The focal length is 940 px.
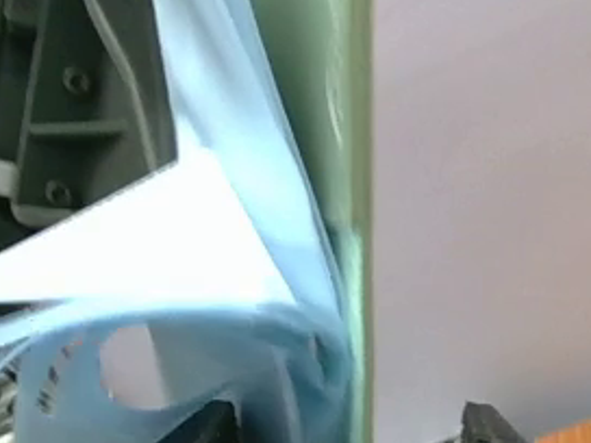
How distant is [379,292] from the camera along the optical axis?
0.74m

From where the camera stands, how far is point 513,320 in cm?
73.9

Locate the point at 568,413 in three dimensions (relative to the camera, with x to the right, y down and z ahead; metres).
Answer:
(0.234, 0.164, 0.773)

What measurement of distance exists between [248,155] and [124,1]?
0.386 ft

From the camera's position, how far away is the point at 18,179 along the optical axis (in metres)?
0.25

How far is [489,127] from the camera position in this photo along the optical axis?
2.196 ft

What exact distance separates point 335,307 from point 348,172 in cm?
1.7

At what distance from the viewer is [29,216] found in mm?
250

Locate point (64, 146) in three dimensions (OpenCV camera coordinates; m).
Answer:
(-0.059, -0.019, 0.250)

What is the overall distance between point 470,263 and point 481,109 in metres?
0.12

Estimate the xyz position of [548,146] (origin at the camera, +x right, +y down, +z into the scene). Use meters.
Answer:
(0.184, -0.054, 0.671)

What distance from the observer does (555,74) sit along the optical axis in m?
0.65

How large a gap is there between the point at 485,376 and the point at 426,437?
8.2 centimetres

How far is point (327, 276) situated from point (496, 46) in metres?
0.56

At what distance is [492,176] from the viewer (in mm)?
686

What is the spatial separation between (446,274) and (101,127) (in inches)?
20.27

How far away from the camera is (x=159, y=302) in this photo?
0.13 metres

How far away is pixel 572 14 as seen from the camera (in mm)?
628

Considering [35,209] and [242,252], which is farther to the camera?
[35,209]
